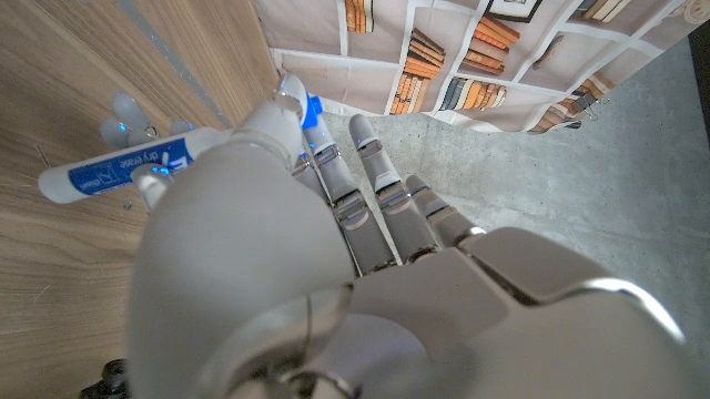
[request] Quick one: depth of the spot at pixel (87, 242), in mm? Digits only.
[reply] 314
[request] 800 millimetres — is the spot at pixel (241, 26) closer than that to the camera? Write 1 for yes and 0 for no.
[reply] 1
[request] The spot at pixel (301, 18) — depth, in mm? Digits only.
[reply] 588
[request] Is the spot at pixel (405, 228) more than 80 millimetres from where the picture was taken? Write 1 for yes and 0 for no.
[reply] 1
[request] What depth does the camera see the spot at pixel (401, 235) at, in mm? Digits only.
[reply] 115
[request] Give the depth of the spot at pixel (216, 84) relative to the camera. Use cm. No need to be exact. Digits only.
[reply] 49
